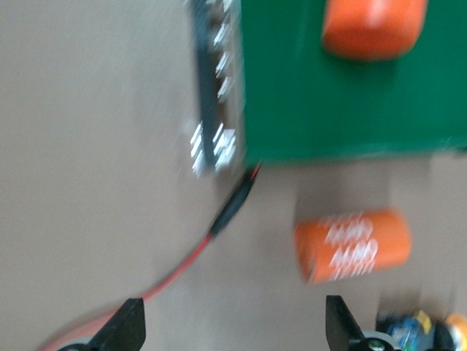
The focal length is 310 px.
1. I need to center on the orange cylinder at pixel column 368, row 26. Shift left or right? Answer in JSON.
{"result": "right"}
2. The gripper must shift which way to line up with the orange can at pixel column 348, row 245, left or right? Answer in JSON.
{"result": "right"}
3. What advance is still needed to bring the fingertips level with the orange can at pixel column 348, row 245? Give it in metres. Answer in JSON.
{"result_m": 0.064}
